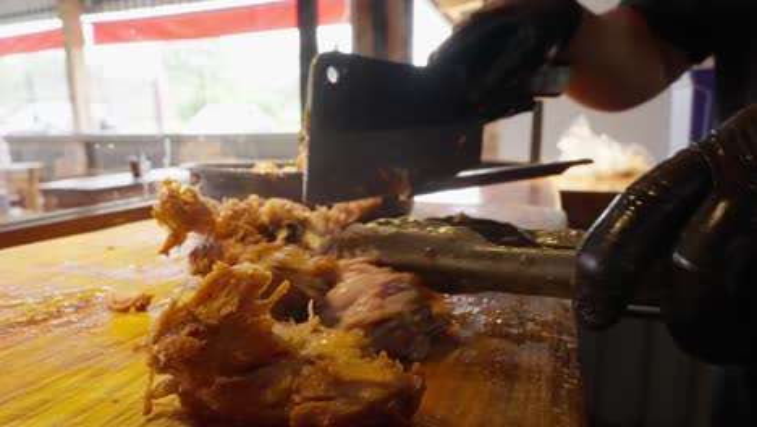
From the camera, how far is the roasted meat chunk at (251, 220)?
414 mm.
